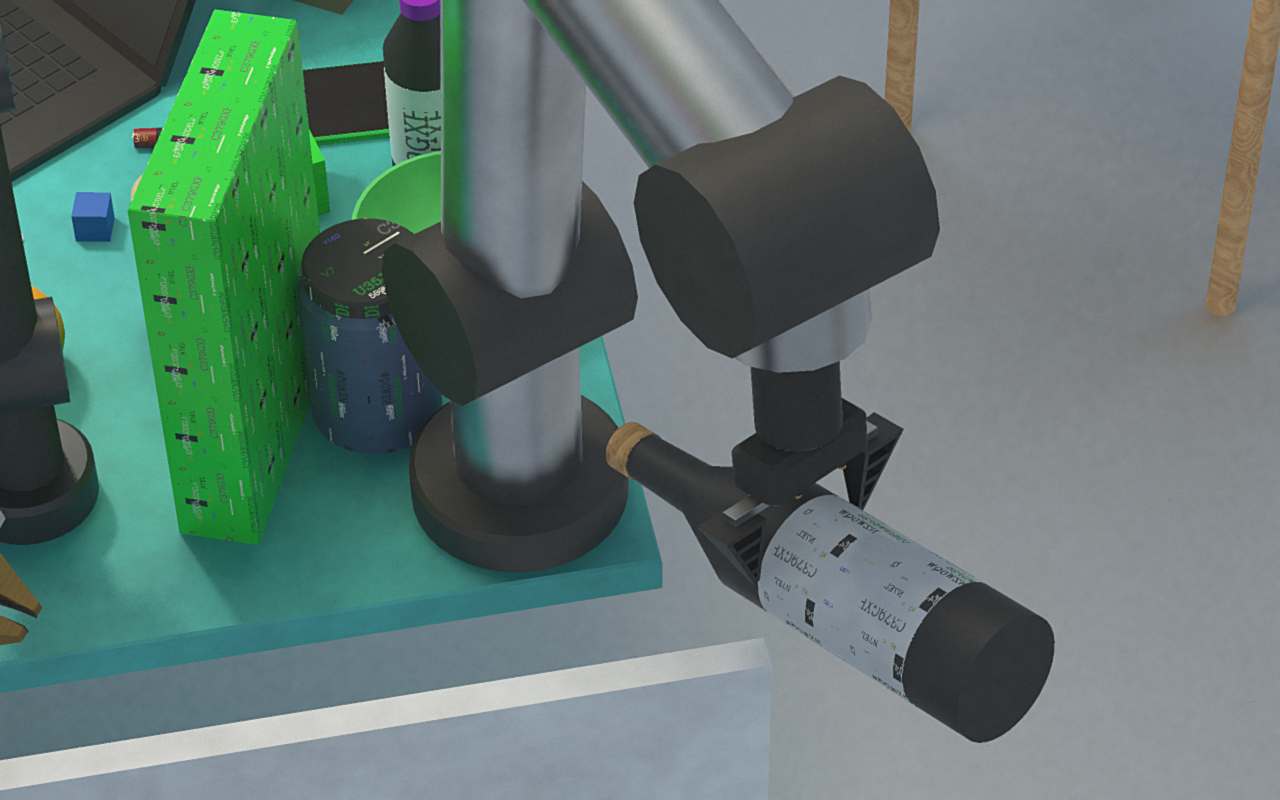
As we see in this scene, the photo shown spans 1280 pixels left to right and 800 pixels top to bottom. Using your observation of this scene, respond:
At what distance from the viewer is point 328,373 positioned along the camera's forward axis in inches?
89.34

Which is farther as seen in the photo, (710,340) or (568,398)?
(568,398)

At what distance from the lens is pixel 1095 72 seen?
3.506m

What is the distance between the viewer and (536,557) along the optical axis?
223.8 centimetres

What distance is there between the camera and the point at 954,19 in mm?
3562

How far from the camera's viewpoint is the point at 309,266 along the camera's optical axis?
7.347 feet

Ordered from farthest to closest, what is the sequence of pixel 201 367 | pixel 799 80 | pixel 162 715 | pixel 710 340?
pixel 799 80, pixel 162 715, pixel 201 367, pixel 710 340

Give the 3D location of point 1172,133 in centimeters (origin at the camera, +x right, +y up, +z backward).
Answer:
(52.2, 26.1, -344.4)

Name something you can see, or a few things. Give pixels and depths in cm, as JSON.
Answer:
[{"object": "box", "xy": [229, 273], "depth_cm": 210.3}, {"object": "jar", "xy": [359, 342], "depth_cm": 223.6}]

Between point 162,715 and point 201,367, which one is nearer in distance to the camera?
point 201,367

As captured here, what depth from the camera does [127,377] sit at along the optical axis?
93.35 inches

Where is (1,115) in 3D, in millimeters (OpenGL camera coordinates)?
(-460, 205, -2530)

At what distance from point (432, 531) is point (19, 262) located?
0.321 meters

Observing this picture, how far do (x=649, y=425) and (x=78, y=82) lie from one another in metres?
0.799

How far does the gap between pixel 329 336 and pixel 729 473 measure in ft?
1.219

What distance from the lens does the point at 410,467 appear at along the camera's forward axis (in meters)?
2.271

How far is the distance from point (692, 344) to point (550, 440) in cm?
105.6

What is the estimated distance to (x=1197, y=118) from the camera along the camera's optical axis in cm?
345.9
